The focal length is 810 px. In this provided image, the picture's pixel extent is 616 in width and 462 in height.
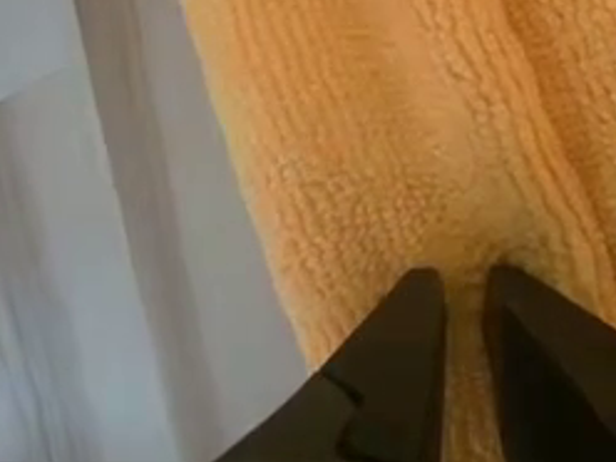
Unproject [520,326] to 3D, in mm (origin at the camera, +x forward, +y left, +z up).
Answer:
(87, -23, -10)

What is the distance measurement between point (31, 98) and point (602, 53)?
0.106m

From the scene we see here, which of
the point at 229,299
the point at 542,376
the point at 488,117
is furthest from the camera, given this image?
the point at 229,299

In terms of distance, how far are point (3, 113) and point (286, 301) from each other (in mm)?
74

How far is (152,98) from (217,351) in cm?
4.6

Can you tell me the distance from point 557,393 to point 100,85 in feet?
0.342

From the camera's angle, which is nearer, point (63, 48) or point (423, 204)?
point (423, 204)

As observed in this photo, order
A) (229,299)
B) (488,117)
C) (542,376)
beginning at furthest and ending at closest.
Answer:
(229,299) → (488,117) → (542,376)

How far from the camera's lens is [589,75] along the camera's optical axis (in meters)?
0.108

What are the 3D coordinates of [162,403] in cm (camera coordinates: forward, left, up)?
(14.4, 2.4, -2.9)

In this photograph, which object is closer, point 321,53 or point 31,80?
point 321,53

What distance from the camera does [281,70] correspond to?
124mm

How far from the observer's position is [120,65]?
148mm

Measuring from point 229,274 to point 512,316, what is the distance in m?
0.060

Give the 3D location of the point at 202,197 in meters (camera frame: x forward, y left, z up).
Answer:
(0.141, 0.018, 0.006)

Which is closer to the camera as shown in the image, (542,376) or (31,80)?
(542,376)

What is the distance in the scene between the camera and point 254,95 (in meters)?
0.125

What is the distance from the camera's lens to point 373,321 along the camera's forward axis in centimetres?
8.7

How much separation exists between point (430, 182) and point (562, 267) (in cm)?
2.2

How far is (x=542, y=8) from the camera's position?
0.111 m

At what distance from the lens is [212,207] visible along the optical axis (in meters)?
0.140

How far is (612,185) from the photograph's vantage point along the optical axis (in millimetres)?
107

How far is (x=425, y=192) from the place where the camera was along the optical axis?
0.116 metres
